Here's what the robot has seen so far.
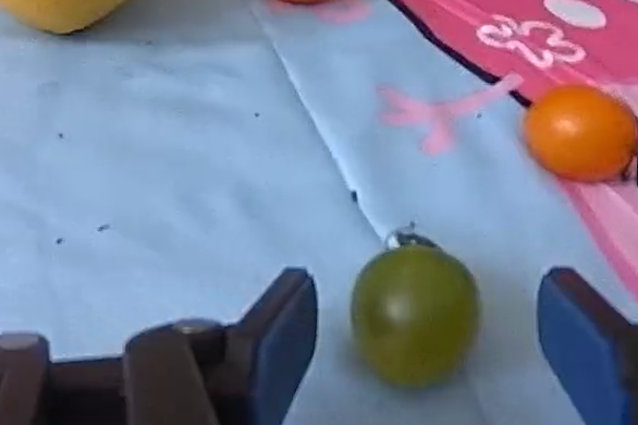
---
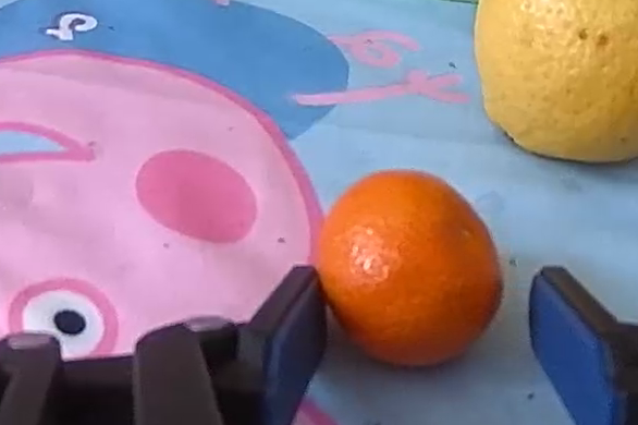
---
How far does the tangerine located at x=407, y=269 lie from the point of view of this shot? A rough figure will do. I'd estimate 14cm.
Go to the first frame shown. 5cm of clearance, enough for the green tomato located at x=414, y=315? yes
